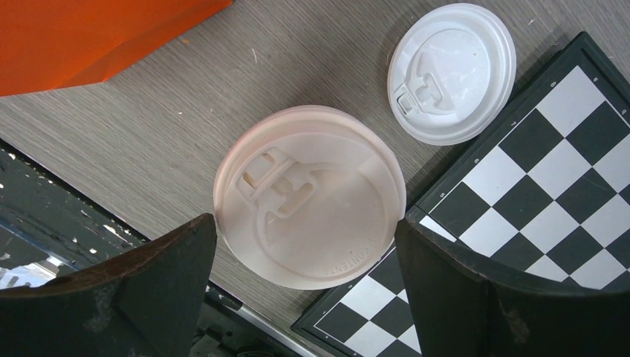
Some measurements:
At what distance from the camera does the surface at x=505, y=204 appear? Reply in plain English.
Looks like 9.9 in.
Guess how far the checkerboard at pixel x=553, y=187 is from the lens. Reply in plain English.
Around 9.8 in.
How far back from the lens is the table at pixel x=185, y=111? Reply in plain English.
Close to 9.5 in.
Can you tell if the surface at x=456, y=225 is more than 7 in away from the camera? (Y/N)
Y
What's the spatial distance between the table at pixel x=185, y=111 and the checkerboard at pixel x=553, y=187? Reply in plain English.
Around 11.4 in.
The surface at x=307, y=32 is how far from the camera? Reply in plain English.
Approximately 8.8 in.
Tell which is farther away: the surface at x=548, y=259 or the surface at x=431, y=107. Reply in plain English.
The surface at x=548, y=259 is more distant.
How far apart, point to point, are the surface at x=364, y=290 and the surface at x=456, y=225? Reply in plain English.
The distance is about 3.7 in.
